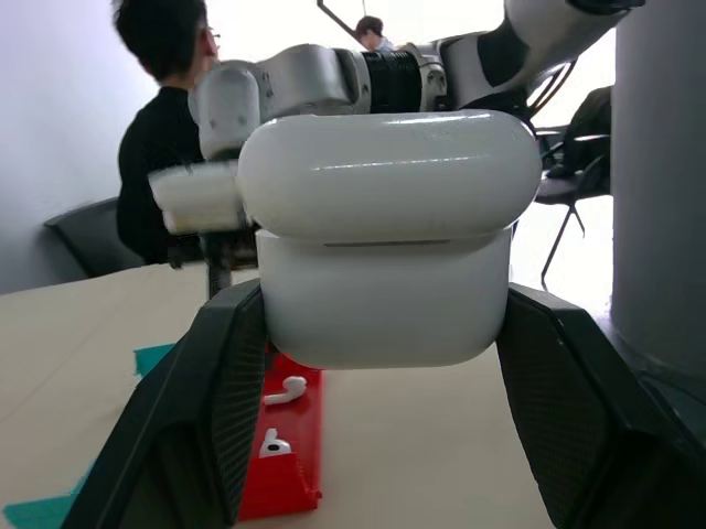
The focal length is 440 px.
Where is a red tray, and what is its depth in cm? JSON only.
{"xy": [282, 482], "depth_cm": 21.5}
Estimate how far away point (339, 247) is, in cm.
8.2
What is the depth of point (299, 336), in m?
0.086
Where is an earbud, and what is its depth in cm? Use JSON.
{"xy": [295, 385], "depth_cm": 31.0}
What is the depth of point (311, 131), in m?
0.077
